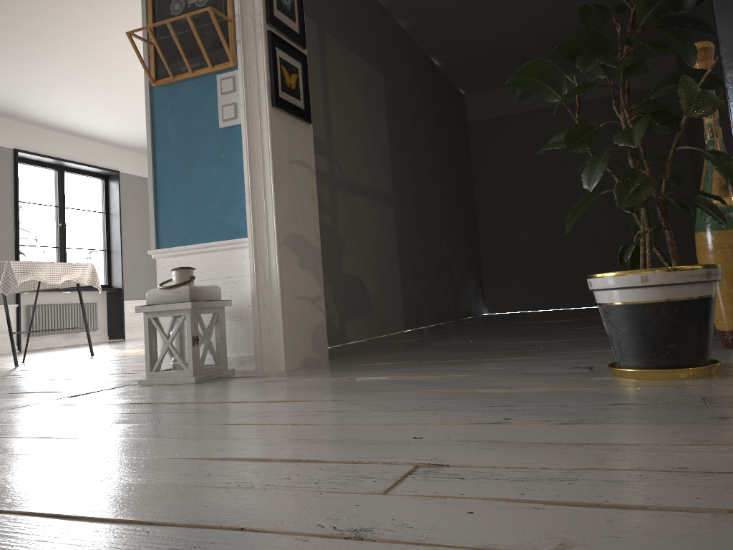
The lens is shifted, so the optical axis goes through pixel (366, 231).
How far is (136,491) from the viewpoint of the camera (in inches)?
38.2

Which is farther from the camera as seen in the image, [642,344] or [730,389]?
[642,344]

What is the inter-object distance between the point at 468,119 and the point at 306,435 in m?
7.79

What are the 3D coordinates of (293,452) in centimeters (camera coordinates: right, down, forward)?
(-13, 40, 115)

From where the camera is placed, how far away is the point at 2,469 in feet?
4.00

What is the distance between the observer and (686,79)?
153 cm

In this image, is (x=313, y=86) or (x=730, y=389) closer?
(x=730, y=389)

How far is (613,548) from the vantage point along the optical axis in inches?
25.2

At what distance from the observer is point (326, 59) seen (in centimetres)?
456

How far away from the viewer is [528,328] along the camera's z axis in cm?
448

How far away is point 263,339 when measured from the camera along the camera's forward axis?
2749 millimetres

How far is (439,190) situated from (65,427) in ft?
18.5

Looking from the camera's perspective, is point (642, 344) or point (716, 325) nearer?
point (642, 344)

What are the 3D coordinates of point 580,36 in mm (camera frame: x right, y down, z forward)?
(635, -577, 1877)

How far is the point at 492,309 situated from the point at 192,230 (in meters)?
6.04

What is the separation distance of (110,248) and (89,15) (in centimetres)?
497

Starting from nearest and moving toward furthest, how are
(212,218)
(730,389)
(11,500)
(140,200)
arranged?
1. (11,500)
2. (730,389)
3. (212,218)
4. (140,200)

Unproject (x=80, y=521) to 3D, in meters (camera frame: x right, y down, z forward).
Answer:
(-0.39, 0.39, 0.86)

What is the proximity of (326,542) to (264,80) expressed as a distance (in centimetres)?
242

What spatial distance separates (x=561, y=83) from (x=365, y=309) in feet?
9.80

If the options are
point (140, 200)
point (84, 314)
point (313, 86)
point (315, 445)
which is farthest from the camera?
point (140, 200)

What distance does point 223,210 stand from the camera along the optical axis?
115 inches

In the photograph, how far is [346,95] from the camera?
4840 mm
